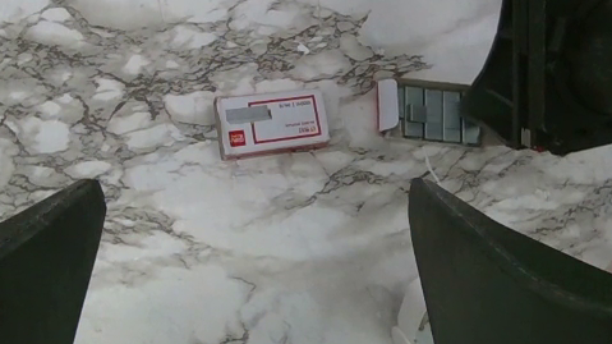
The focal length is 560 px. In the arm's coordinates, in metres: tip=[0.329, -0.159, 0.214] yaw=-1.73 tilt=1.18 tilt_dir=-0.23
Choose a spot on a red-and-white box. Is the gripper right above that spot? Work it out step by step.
Red-and-white box: at (274, 122)
Where the gripper would land: (215, 249)
Error right in the image: about 0.033 m
Error up in the image: about 0.076 m
Image right, in the arm's axes = (cos(yaw), sin(yaw)) = (cos(-1.73), sin(-1.73)) = (-0.159, -0.987)
Image up, in the arm's axes = (-sin(yaw), cos(yaw)) = (0.987, -0.159)
Move = error right * image right + error up * image up = 0.033 * (-0.159, -0.987) + 0.076 * (0.987, -0.159) = (0.070, -0.045) m
New position = tip + move = (0.329, -0.159) + (0.070, -0.045) = (0.399, -0.204) m
Distance to move = sqrt(0.070^2 + (-0.045)^2) = 0.083 m
Lined up (within 0.02 m)? 0.083 >= 0.02, so no
